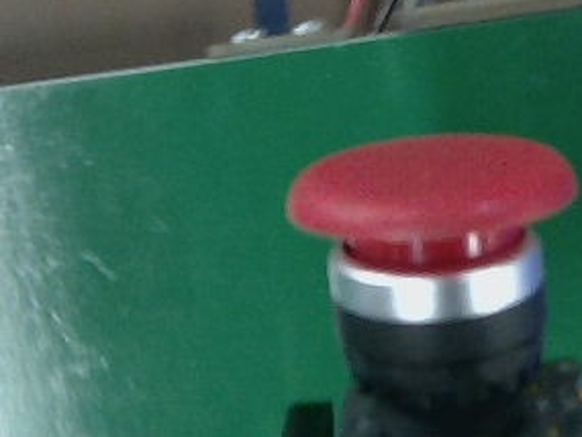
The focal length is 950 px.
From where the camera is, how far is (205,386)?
233mm

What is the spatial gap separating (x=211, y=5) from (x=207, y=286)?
9.9 cm

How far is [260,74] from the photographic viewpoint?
21.8 cm

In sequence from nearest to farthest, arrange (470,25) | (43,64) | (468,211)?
(468,211)
(470,25)
(43,64)

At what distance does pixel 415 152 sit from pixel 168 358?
0.102m

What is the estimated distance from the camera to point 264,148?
0.222 meters

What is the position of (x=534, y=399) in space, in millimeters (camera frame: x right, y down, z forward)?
(37, 27, 145)

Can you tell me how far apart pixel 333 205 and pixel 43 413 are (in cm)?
12.2

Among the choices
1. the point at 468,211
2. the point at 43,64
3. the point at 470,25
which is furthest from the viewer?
the point at 43,64

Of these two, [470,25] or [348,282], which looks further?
[470,25]

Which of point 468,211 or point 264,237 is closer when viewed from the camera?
point 468,211

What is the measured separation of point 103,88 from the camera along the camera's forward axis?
0.219m

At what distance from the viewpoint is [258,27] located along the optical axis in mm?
287

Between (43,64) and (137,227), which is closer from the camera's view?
(137,227)

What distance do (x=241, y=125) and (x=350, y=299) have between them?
0.086 metres

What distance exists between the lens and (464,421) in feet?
0.456

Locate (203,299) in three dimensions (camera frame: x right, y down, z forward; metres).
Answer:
(-0.020, 0.019, 0.229)

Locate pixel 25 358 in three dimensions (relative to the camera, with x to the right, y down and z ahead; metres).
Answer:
(-0.061, 0.032, 0.232)

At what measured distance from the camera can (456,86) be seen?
0.715 feet

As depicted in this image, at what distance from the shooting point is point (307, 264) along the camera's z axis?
8.93 inches

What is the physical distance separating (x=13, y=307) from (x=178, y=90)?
0.063m

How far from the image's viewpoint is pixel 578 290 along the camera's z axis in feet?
0.745

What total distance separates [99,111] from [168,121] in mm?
16
